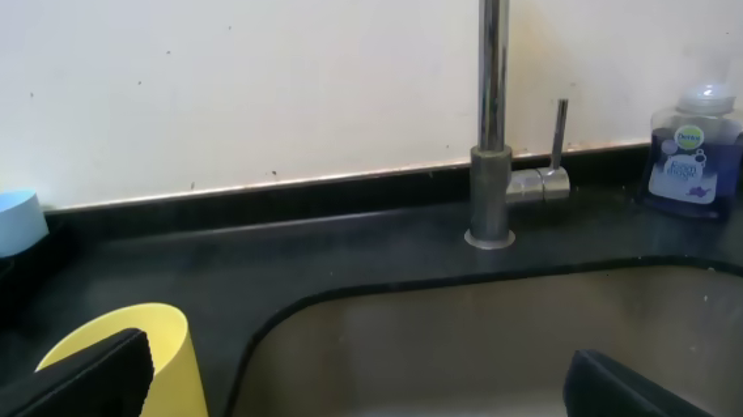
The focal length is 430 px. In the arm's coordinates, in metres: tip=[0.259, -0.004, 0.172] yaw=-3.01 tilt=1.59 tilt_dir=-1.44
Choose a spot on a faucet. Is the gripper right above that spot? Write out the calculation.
Faucet: at (491, 103)
Where the gripper would land: below the picture
Gap right in the picture ~ 0.104 m
Gap up in the picture ~ 0.288 m
Picture right, in the arm's axes = (cos(yaw), sin(yaw)) = (cos(-3.01), sin(-3.01)) = (-0.991, -0.131)
Picture up, in the arm's axes = (-sin(yaw), cos(yaw)) = (0.131, -0.991)
Move = gap right * picture right + gap up * picture up = 0.104 * (-0.991, -0.131) + 0.288 * (0.131, -0.991) = (-0.065, -0.299) m
New position = tip + move = (0.259, -0.004) + (-0.065, -0.299) = (0.194, -0.303) m
Length of the move = sqrt((-0.065)**2 + (-0.299)**2) = 0.306 m
Lined up (within 0.02 m)? 0.306 >= 0.02, so no
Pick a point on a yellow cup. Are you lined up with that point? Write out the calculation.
Yellow cup: at (177, 394)
Where the gripper would land: below the picture
Gap right in the picture ~ -0.111 m
Gap up in the picture ~ 0.081 m
Picture right, in the arm's axes = (cos(yaw), sin(yaw)) = (cos(-3.01), sin(-3.01)) = (-0.991, -0.131)
Picture up, in the arm's axes = (-sin(yaw), cos(yaw)) = (0.131, -0.991)
Move = gap right * picture right + gap up * picture up = -0.111 * (-0.991, -0.131) + 0.081 * (0.131, -0.991) = (0.121, -0.066) m
New position = tip + move = (0.259, -0.004) + (0.121, -0.066) = (0.380, -0.070) m
Length of the move = sqrt(0.121**2 + (-0.066)**2) = 0.138 m
Lined up (within 0.02 m)? 0.138 >= 0.02, so no
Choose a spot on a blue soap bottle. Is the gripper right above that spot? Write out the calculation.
Blue soap bottle: at (699, 149)
Where the gripper would land: below the picture
Gap right in the picture ~ 0.292 m
Gap up in the picture ~ 0.303 m
Picture right, in the arm's axes = (cos(yaw), sin(yaw)) = (cos(-3.01), sin(-3.01)) = (-0.991, -0.131)
Picture up, in the arm's axes = (-sin(yaw), cos(yaw)) = (0.131, -0.991)
Move = gap right * picture right + gap up * picture up = 0.292 * (-0.991, -0.131) + 0.303 * (0.131, -0.991) = (-0.250, -0.339) m
New position = tip + move = (0.259, -0.004) + (-0.250, -0.339) = (0.009, -0.343) m
Length of the move = sqrt((-0.250)**2 + (-0.339)**2) = 0.421 m
Lined up (within 0.02 m)? 0.421 >= 0.02, so no
